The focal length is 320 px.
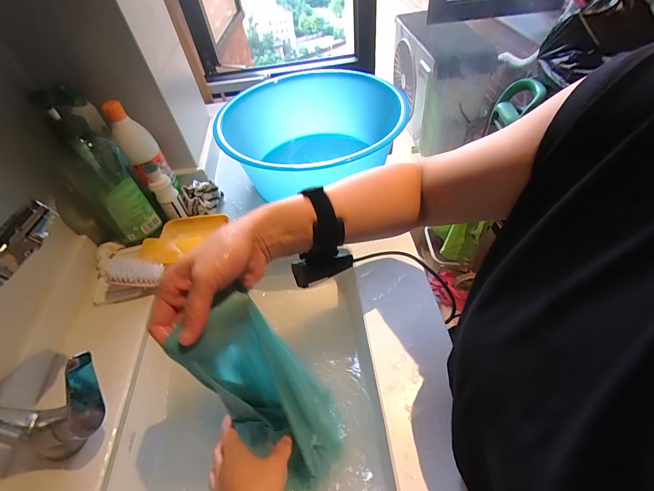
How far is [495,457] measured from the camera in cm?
24.1

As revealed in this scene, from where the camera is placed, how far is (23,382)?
0.44 meters

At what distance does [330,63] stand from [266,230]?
1160 millimetres

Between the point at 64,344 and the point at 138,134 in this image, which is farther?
the point at 138,134

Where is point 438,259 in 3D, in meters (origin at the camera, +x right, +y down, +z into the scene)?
(0.540, 0.067, 1.543)

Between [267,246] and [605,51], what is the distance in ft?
4.14

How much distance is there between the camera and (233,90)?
1225 millimetres

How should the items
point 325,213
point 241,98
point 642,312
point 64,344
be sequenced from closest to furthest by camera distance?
1. point 642,312
2. point 325,213
3. point 64,344
4. point 241,98

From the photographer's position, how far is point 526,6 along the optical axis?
5.624ft

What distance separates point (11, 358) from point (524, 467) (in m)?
0.61

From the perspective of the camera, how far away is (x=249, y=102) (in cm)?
79.2

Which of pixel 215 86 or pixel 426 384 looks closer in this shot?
pixel 426 384

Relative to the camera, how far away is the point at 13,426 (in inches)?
13.75

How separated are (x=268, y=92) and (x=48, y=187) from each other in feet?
1.59

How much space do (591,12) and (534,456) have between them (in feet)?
4.06

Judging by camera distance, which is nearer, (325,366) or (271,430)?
(271,430)

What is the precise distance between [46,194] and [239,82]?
88.6 cm

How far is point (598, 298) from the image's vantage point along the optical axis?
20.2 centimetres

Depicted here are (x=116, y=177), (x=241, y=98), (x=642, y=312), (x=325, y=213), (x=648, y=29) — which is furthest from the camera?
(x=648, y=29)

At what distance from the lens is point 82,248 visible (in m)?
0.59

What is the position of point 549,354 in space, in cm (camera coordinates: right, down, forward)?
(15.4, 7.6, 22.1)

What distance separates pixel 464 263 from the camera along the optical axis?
5.248ft

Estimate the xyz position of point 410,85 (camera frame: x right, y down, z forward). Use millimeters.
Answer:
(599, -1147, 2291)
